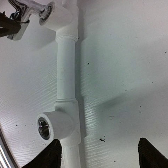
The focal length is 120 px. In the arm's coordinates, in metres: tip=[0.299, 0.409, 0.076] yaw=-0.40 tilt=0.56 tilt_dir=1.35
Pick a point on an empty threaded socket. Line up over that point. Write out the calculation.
Empty threaded socket: at (44, 127)
Going straight down, the gripper lands at: (107, 123)
Gap right in the image ≈ -0.068 m
Gap up in the image ≈ 0.003 m
Image right, in the arm's axes = (cos(yaw), sin(yaw)) = (cos(-0.40), sin(-0.40)) = (0.921, -0.389)
Image up, in the arm's axes = (-sin(yaw), cos(yaw)) = (0.389, 0.921)
Move = gap right × image right + gap up × image up = -0.068 × (0.921, -0.389) + 0.003 × (0.389, 0.921) = (-0.061, 0.029) m
Goal = tip + move = (0.299, 0.409) + (-0.061, 0.029) = (0.238, 0.438) m
Distance to move = √((-0.061)² + 0.029²) = 0.068 m
Lined up to begin with (within 0.02 m)? 0.068 ≥ 0.02, so no
